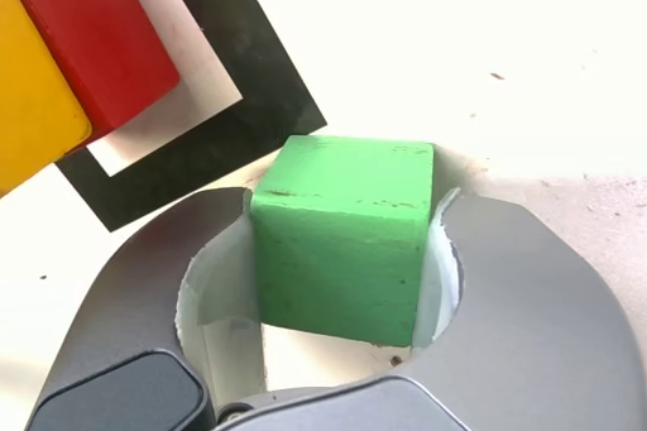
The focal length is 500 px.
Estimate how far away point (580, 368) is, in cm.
6.2
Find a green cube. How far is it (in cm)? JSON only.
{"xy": [344, 240], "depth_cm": 10.9}
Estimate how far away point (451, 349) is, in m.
0.066
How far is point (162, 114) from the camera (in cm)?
15.6
